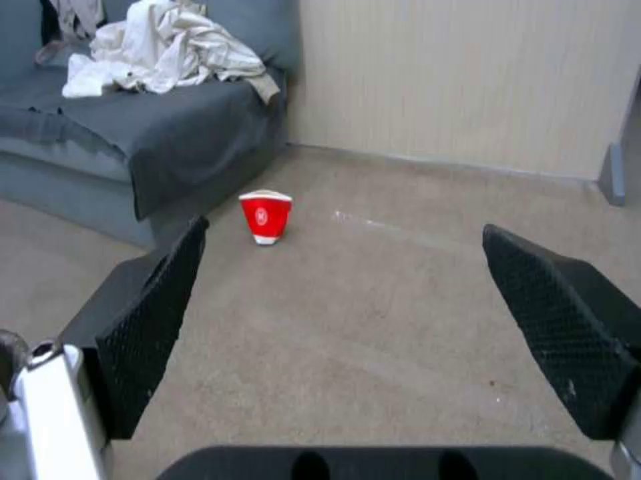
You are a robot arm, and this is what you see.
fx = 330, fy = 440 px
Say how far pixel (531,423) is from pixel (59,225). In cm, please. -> 137.1
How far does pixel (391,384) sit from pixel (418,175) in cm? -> 76.0
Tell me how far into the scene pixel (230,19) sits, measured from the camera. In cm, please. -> 119.8
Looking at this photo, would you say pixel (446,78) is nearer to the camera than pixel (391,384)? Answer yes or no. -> no
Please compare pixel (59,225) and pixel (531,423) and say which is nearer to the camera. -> pixel (531,423)
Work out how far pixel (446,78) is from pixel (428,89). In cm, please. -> 6.6
